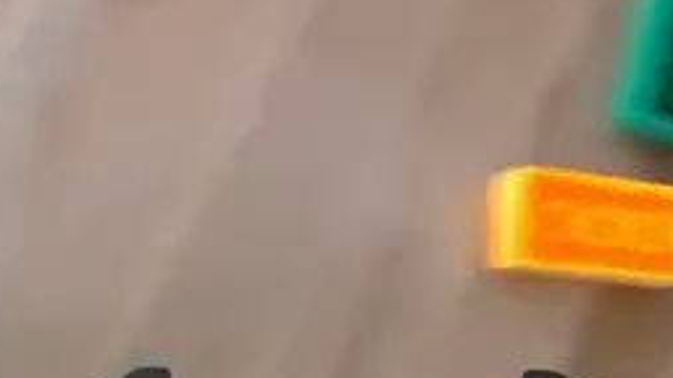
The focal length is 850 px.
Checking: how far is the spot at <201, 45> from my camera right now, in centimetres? It's roughly 29.3 cm from the lens.
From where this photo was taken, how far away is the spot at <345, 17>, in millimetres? The camera is 307 mm from the spot at <345, 17>.
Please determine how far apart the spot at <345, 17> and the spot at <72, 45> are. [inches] Roughly 3.7 in in a straight line.
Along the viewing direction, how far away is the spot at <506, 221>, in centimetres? The spot at <506, 221> sits about 28.8 cm away.
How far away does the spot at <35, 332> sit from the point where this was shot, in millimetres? The camera is 261 mm from the spot at <35, 332>.
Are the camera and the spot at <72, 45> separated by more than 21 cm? yes
